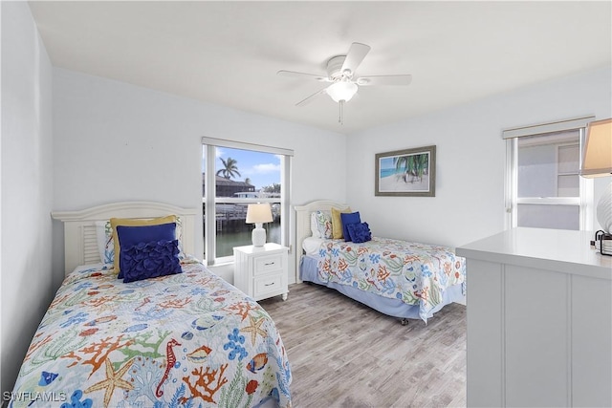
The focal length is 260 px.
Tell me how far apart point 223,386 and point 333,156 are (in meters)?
3.70

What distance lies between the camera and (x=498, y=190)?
9.57 feet

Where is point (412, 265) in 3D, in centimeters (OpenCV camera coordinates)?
(106, 61, 261)

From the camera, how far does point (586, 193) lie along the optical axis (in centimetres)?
244

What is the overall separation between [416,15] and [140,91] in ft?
8.39

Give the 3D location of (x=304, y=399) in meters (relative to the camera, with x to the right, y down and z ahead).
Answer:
(-0.01, 1.24, 1.66)

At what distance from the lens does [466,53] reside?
2002 millimetres

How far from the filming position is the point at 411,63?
2146 millimetres

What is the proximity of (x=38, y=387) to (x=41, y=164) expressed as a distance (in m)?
1.61

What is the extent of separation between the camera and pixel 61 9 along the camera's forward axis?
156 cm

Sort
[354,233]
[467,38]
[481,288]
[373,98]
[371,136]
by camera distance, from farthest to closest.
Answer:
1. [371,136]
2. [354,233]
3. [373,98]
4. [467,38]
5. [481,288]

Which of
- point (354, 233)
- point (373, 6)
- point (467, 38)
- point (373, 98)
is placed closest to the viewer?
point (373, 6)

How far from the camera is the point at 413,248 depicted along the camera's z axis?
305cm

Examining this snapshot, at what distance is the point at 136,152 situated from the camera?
263 centimetres

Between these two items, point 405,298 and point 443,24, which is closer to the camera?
point 443,24

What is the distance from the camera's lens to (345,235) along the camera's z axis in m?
3.57

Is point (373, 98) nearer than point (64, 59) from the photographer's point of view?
No

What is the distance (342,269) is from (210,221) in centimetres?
170

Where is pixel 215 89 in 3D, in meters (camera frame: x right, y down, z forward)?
(-0.92, -1.16, 2.67)

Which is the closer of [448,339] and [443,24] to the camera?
[443,24]

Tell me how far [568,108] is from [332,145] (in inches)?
110

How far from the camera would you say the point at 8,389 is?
3.98 ft

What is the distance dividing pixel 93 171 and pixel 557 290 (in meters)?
3.21
